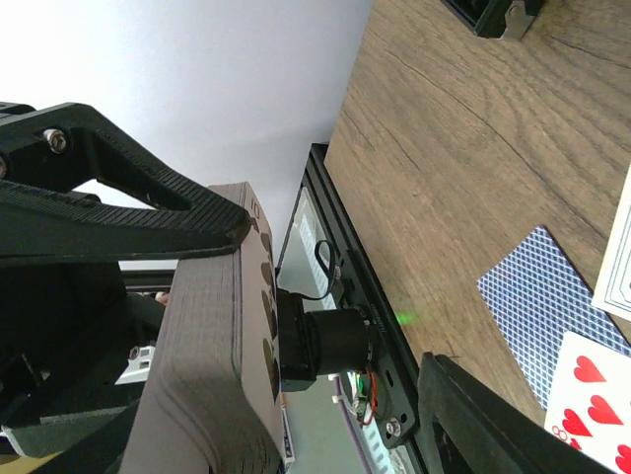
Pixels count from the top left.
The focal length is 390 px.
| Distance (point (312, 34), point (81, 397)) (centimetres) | 46 |
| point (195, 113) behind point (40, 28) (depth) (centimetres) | 11 |
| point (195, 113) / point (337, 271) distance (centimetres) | 28 |
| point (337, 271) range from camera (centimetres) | 45 |
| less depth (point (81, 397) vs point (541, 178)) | point (81, 397) |
